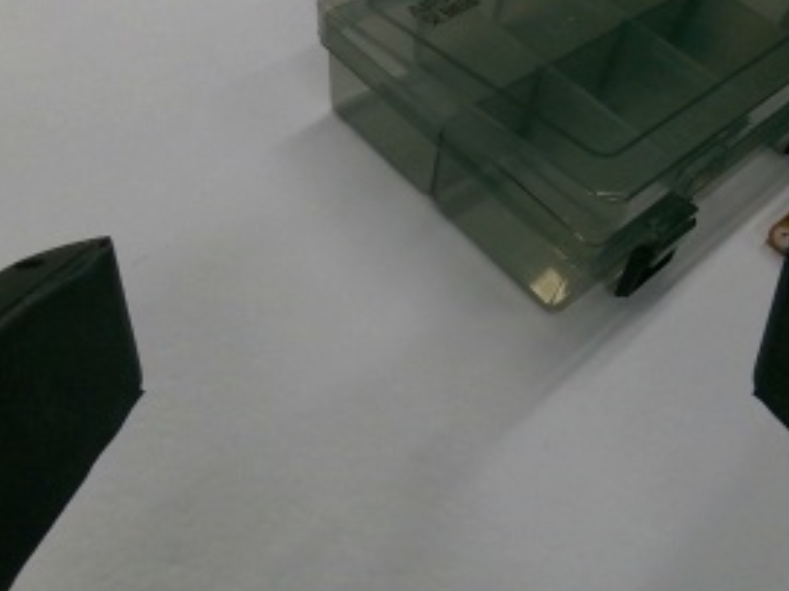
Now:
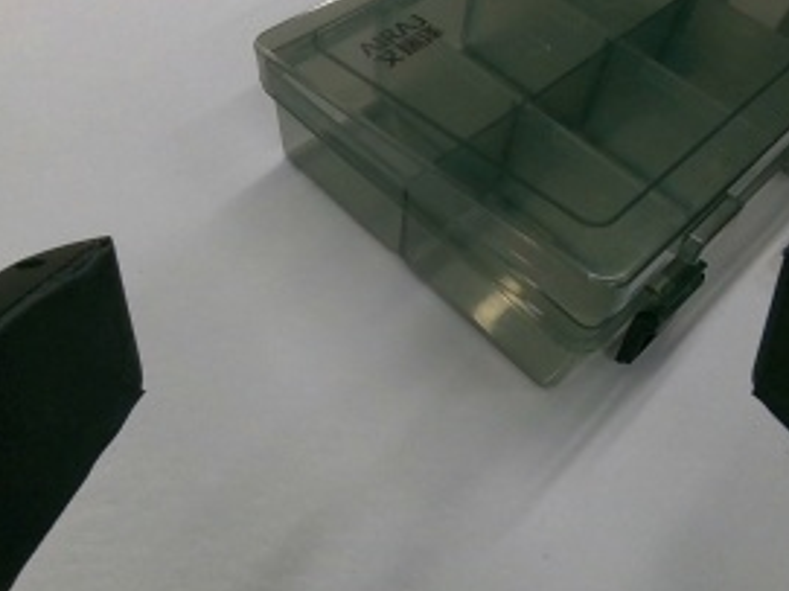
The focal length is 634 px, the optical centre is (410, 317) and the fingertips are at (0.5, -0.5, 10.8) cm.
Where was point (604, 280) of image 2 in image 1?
[606, 196]
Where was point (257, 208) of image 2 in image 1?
[303, 153]
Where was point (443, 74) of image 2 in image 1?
[479, 37]
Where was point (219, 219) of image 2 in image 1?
[266, 163]
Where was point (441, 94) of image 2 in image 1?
[476, 53]
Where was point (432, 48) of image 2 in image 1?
[469, 13]
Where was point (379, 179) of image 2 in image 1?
[419, 121]
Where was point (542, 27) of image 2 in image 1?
[567, 7]
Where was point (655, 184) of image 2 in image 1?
[653, 129]
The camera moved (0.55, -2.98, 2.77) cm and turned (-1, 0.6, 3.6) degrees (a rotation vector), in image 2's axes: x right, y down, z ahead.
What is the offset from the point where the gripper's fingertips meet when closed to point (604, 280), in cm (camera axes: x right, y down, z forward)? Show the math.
In image 1: (606, 196)
Lens distortion: small
Without the rotation = (606, 196) rotated by (1, -0.6, -3.6) degrees = (591, 173)
Disparity in y = 173 - 280 = -107 px
Pixels from centre = 173 - 317 = -144 px
Depth = (focal length * move down - pixels from centre * move ahead) / disparity = (634 * (-2.98) - (-144) * 2.77) / (-107) = (-1889.32 - (-398.88)) / (-107) = -1490.44 / (-107) = 13.9 cm
Right of the camera = (x - centre x) * depth / focal length = (604 - 410) * 13.9 / 634 = 4.3 cm
Down from the camera = (y - centre y) * depth / focal length = (280 - 317) * 13.9 / 634 = -0.8 cm
From the fingertips = (right, down, depth) - fingertips = (4.3, -0.8, 13.9) - (0.5, -0.5, 10.8) = (3.8, -0.3, 3.1) cm
If I closed now, would that point be between the fingertips? no
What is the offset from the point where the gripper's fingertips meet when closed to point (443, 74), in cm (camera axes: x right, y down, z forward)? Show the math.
In image 1: (479, 37)
Lens distortion: small
Without the rotation = (479, 37) rotated by (1, -0.6, -3.6) degrees = (455, 20)
Disparity in y = 20 - 74 = -54 px
Pixels from centre = 20 - 317 = -297 px
Depth = (focal length * move down - pixels from centre * move ahead) / disparity = (634 * (-2.98) - (-297) * 2.77) / (-54) = (-1889.32 - (-822.69)) / (-54) = -1066.63 / (-54) = 19.8 cm
Right of the camera = (x - centre x) * depth / focal length = (443 - 410) * 19.8 / 634 = 1.0 cm
Down from the camera = (y - centre y) * depth / focal length = (74 - 317) * 19.8 / 634 = -7.6 cm
From the fingertips = (right, down, depth) - fingertips = (1.0, -7.6, 19.8) - (0.5, -0.5, 10.8) = (0.5, -7.1, 9.0) cm
If I closed now, would that point be between the fingertips? no
